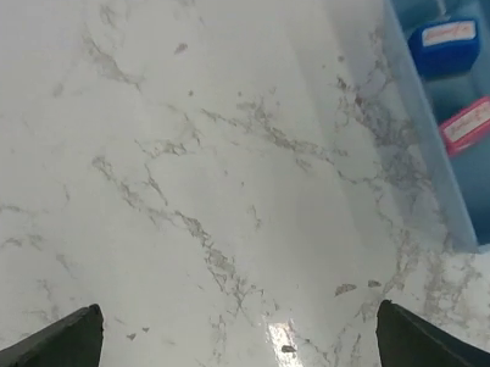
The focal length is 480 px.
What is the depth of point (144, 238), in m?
0.383
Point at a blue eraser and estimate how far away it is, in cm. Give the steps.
Pixel: (446, 45)
Edge pixels: (412, 55), (477, 42)
Size in the image = sqrt((477 - 412)^2 + (55 - 42)^2) = 66 px
True size: about 3.8 cm
Distance = focal length * true size / size in the image = 480 * 3.8 / 66 = 27.6 cm
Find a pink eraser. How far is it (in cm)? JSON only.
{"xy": [472, 123], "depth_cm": 28.6}
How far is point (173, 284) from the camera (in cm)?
37.8
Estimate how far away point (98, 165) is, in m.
0.391
